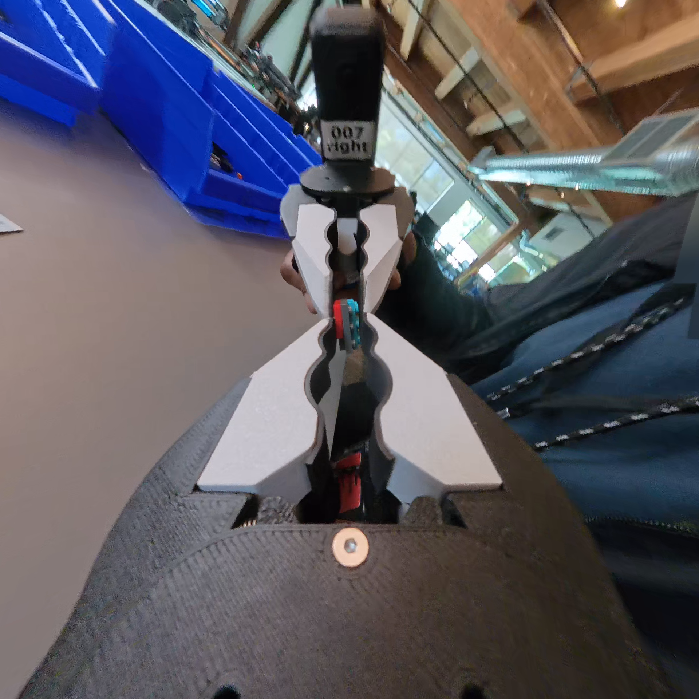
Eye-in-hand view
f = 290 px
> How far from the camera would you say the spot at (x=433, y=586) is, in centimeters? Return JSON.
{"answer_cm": 4.6}
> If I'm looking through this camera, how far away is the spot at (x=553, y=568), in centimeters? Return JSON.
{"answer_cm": 5.1}
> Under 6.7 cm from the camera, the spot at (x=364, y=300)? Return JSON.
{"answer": false}
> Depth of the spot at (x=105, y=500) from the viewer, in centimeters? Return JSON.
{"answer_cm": 12.8}
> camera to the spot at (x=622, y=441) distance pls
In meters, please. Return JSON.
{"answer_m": 0.170}
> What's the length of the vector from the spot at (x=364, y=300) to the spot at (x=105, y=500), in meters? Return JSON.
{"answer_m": 0.150}
